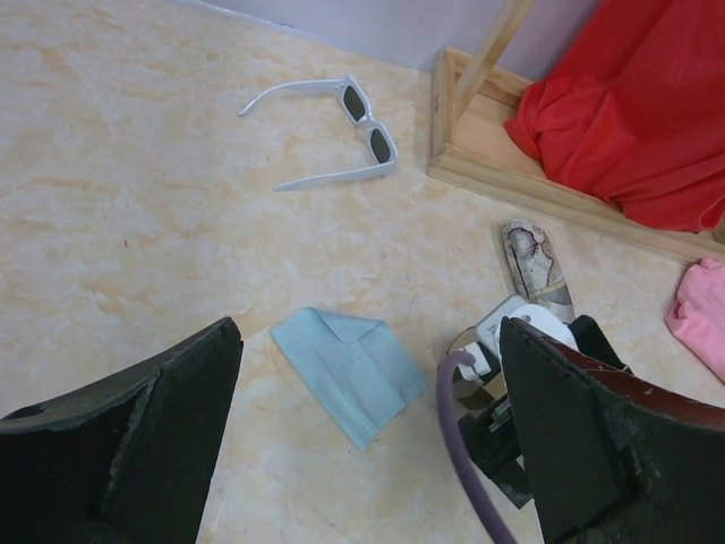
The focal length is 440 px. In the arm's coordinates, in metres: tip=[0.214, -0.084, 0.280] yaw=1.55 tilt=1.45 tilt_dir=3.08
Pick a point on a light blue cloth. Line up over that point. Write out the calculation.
Light blue cloth: pixel (351, 359)
Where the gripper would land: (265, 461)
Gap right in the image: about 0.071 m
Gap up in the image: about 0.097 m
Image right, in the arm's axes = (cos(yaw), sin(yaw)) = (cos(1.55), sin(1.55)) = (0.021, 1.000)
Image up, in the arm's axes = (-sin(yaw), cos(yaw)) = (-1.000, 0.021)
Move = gap right * image right + gap up * image up = 0.071 * (0.021, 1.000) + 0.097 * (-1.000, 0.021) = (-0.096, 0.073) m
New position = tip + move = (0.214, -0.084) + (-0.096, 0.073) = (0.118, -0.011) m
Length of the move = sqrt((-0.096)^2 + 0.073^2) = 0.121 m
Lined up before moving (within 0.02 m)? 0.121 >= 0.02, so no
